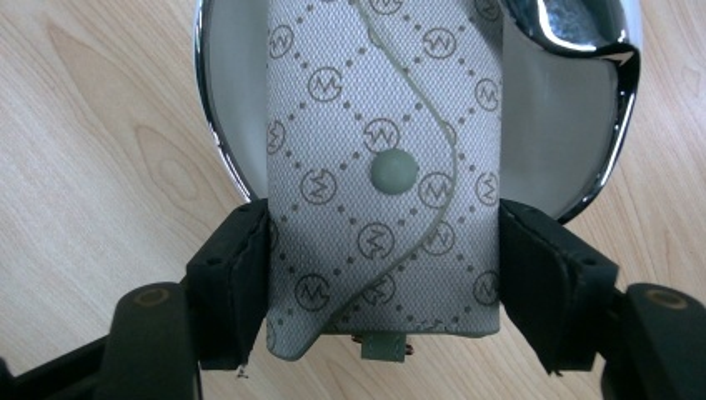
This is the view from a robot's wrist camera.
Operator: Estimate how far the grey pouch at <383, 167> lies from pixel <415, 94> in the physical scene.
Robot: 0.018 m.
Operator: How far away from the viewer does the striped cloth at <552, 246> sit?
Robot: No striped cloth in view.
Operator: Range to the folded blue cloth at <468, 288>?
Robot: Not found.
